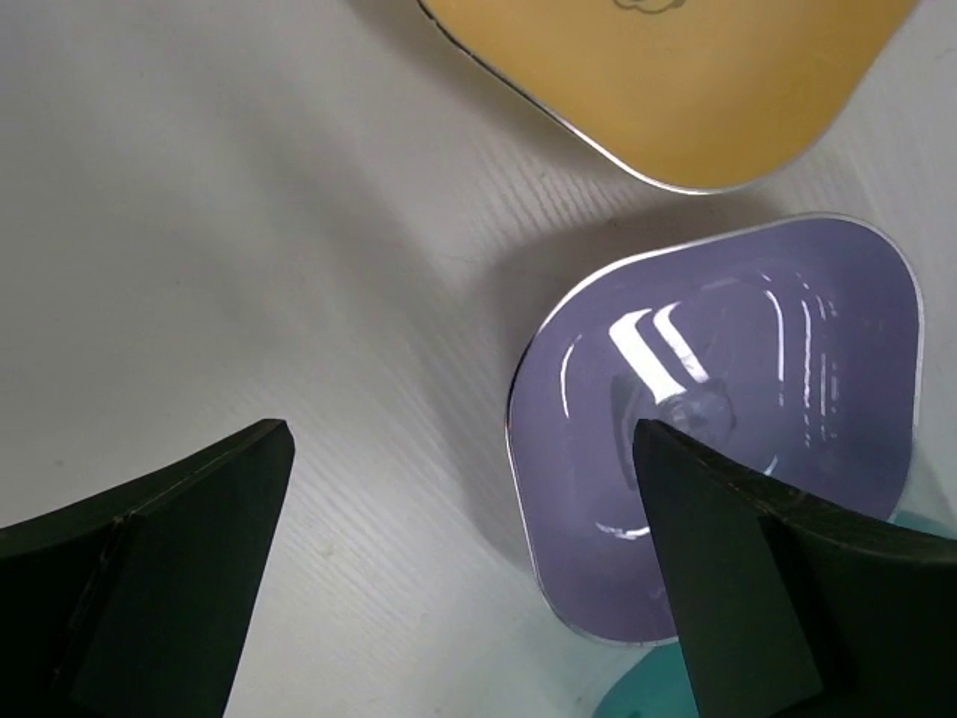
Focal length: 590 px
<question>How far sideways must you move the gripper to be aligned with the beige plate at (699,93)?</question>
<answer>The lateral shift required before the jaws line up with the beige plate at (699,93) is 7.2 centimetres right.</answer>
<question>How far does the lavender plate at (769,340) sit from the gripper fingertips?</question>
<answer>The distance separating the lavender plate at (769,340) from the fingertips is 12.9 centimetres.</answer>
